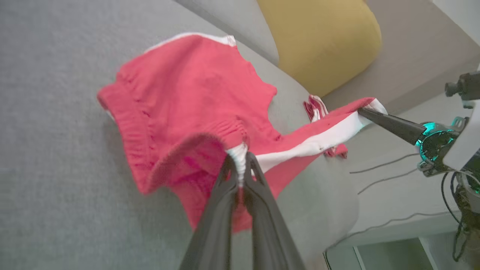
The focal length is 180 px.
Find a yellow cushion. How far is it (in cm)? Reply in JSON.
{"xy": [325, 30], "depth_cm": 66.9}
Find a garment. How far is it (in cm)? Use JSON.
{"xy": [185, 100], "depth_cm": 21.0}
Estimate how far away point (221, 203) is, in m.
0.07
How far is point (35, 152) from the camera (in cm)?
11.4
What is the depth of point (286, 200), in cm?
28.8
